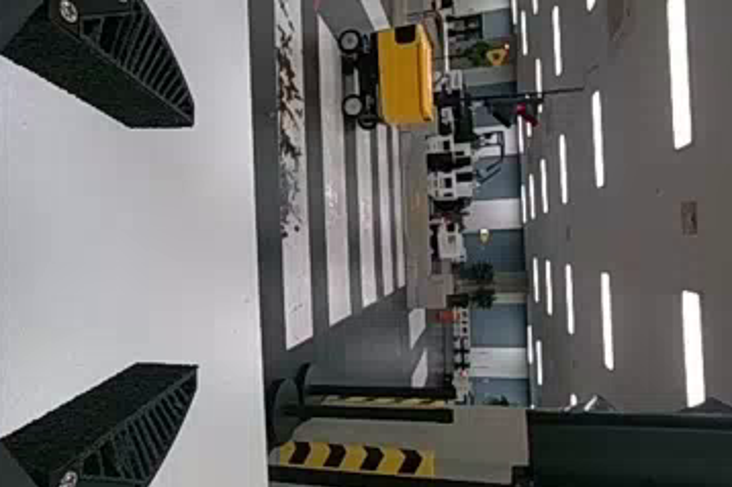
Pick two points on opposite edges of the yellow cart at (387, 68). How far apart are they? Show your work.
Actual span: about 71.2 cm
Edge pixels: (384, 31), (392, 123)
Apparent span = sqrt((392 - 384)^2 + (123 - 31)^2) = 92 px
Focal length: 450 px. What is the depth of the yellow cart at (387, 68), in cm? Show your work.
Depth = focal length * actual span / apparent span = 450 * 71.2 / 92 = 348.3 cm
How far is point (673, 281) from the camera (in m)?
3.83
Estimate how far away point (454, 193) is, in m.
9.28
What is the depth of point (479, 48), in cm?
1271.8
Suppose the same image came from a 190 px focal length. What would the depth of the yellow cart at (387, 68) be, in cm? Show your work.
Depth = focal length * actual span / apparent span = 190 * 71.2 / 92 = 147.0 cm
